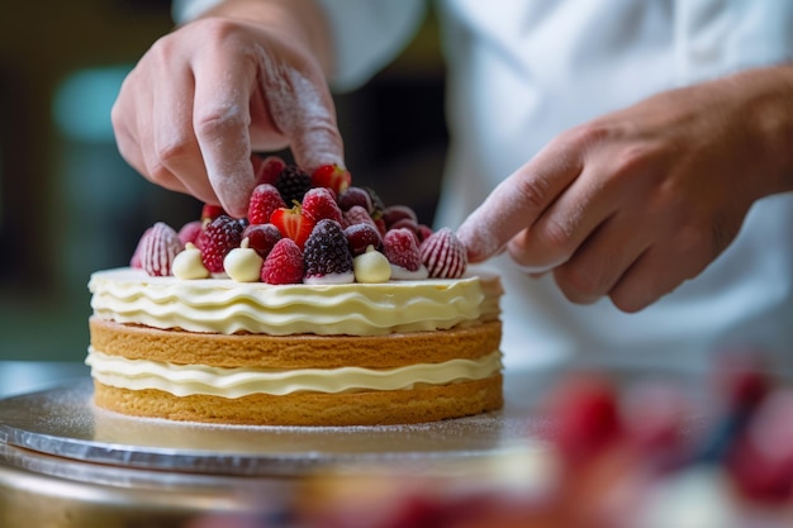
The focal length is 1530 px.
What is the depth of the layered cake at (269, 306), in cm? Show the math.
Edges: (88, 285), (502, 285)
Real size ≈ 17.8 cm
Apparent size = 502 - 88 = 414 px
Depth = focal length · real size / apparent size = 1530 · 17.8 / 414 = 65.8 cm
